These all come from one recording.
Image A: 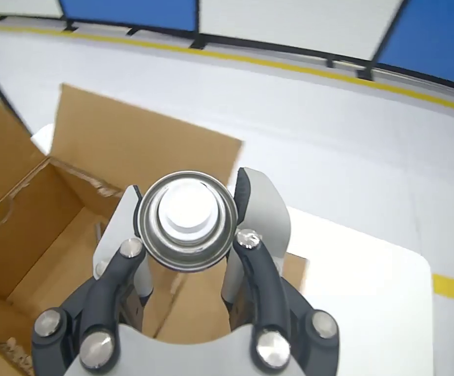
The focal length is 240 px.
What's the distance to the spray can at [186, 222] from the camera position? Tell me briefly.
Around 0.10 metres.
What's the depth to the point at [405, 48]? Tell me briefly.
The depth is 1.83 metres.
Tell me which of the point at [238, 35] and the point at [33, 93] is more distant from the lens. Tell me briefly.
Farther: the point at [238, 35]
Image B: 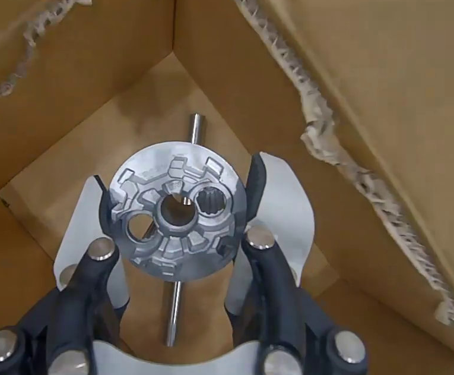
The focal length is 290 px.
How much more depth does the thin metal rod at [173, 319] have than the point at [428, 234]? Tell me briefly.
0.13 metres, approximately.
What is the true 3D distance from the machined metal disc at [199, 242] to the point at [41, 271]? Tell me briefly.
Around 0.19 metres, point to point.
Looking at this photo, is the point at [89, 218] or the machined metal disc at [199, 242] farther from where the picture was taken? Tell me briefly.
I think the machined metal disc at [199, 242].
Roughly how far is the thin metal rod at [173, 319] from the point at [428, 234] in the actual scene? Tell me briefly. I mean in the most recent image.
It's about 0.22 metres.
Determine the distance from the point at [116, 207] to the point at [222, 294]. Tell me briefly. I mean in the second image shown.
Around 0.21 metres.
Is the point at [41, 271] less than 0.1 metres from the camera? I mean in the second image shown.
No
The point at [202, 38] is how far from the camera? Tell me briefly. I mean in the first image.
Somewhere near 2.09 metres.
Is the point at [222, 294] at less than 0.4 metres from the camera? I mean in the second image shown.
Yes
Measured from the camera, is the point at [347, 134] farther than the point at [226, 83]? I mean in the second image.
No
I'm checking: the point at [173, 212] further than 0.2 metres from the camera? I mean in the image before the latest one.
No
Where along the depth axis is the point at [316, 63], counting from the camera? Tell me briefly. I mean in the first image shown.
2.05 metres.
